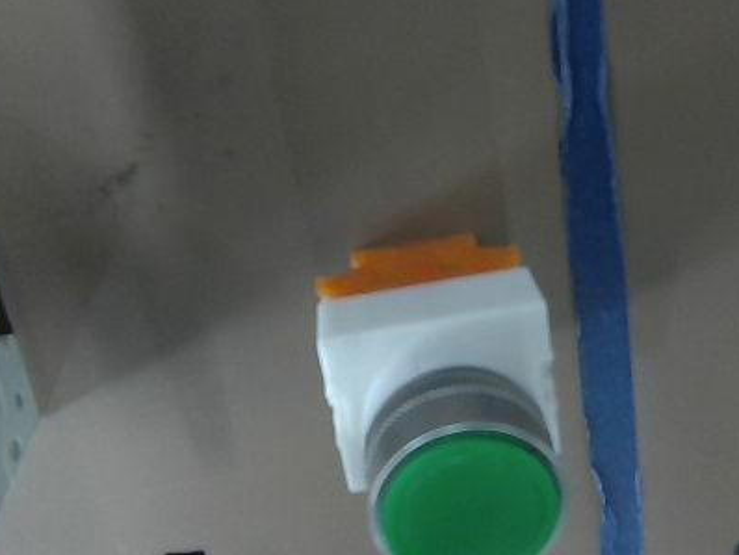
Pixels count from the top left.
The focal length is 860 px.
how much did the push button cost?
i can't tell its price from the photo.
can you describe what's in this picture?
a green push button with a silver ring on a white and orange base sits on a brownish surface next to a strip of blue tape, with part of a light-colored object at the left edge.
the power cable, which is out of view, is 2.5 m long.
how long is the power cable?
2.5 m
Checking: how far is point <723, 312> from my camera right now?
17.3 centimetres
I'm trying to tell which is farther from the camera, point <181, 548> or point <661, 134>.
point <181, 548>
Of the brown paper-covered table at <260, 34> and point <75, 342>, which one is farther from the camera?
point <75, 342>
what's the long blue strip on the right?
a strip of blue tape
